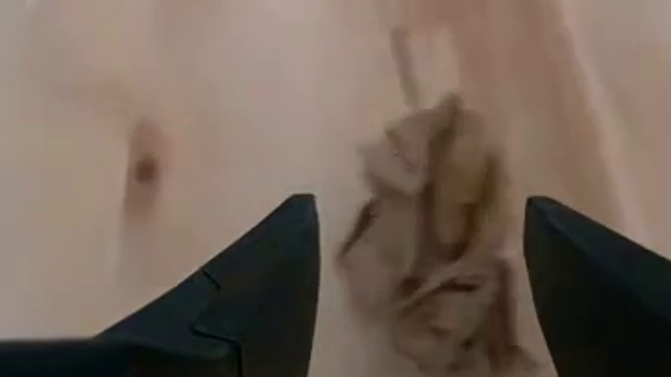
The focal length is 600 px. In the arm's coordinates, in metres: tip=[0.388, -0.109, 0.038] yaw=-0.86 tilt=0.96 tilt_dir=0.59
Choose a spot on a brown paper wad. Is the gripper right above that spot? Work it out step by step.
Brown paper wad: at (429, 259)
Going straight down, the gripper lands at: (403, 271)
Error right in the picture ≈ 0.004 m
Error up in the picture ≈ 0.002 m
Picture right, in the arm's axes = (cos(yaw), sin(yaw)) = (cos(-0.86), sin(-0.86)) = (0.652, -0.758)
Picture up, in the arm's axes = (-sin(yaw), cos(yaw)) = (0.758, 0.652)
Move = error right · picture right + error up · picture up = 0.004 · (0.652, -0.758) + 0.002 · (0.758, 0.652) = (0.004, -0.002) m
Goal = tip + move = (0.388, -0.109) + (0.004, -0.002) = (0.392, -0.111) m
Length of the move = √(0.004² + (-0.002)²) = 0.004 m
Lined up (within 0.02 m)? 0.004 < 0.02, so yes
